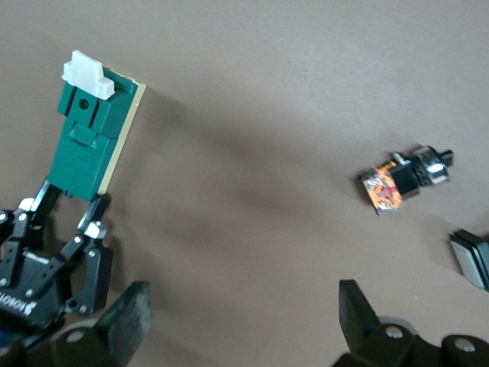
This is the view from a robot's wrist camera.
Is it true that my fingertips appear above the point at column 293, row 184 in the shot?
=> No.
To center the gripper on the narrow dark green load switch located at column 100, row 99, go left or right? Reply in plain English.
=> My answer: left.
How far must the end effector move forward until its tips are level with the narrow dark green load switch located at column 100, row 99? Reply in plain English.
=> Around 10.9cm to go.
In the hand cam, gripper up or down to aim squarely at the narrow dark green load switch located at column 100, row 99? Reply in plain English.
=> In the picture, up.
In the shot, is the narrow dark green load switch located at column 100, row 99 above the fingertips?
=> Yes.
